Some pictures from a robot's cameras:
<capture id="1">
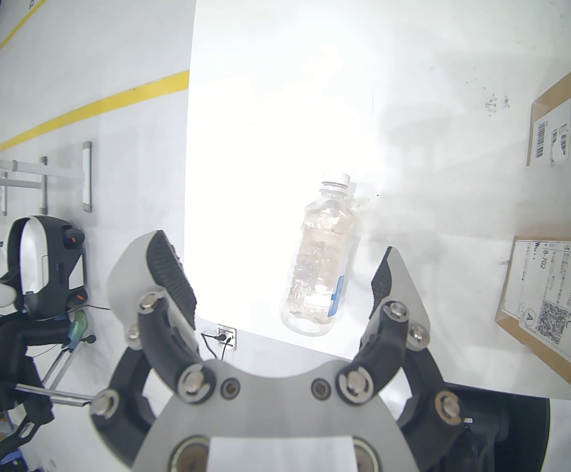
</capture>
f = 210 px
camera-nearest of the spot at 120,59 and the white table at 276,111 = white table at 276,111
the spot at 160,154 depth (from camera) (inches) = 46
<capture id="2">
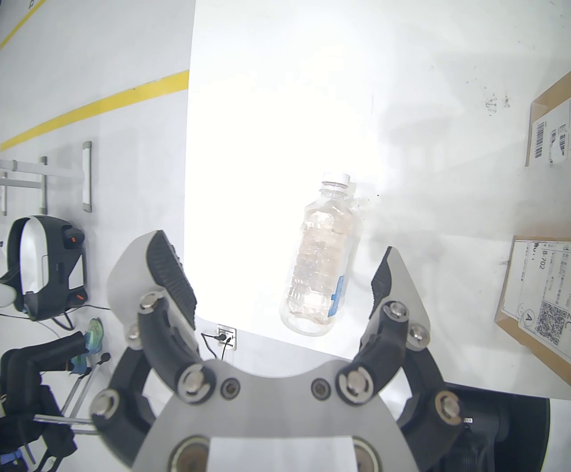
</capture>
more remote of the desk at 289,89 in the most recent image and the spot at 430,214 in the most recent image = desk at 289,89 in the most recent image
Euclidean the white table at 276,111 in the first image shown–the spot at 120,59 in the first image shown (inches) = 66
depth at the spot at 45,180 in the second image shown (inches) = 64
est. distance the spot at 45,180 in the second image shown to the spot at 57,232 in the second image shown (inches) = 28
